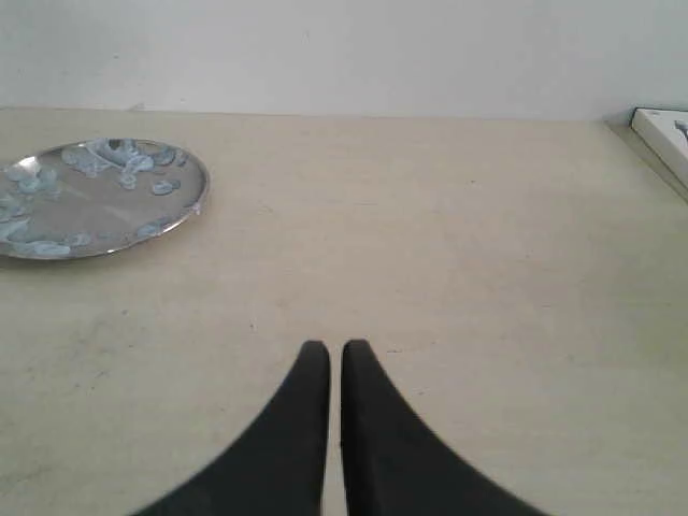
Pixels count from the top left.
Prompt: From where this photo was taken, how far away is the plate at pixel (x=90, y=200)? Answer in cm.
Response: 48.0 cm

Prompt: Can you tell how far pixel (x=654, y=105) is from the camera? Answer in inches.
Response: 26.3 in

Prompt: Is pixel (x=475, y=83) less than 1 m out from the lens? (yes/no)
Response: Yes

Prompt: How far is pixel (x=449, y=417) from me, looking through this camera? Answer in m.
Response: 0.307 m

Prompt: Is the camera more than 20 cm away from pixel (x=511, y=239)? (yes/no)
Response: Yes

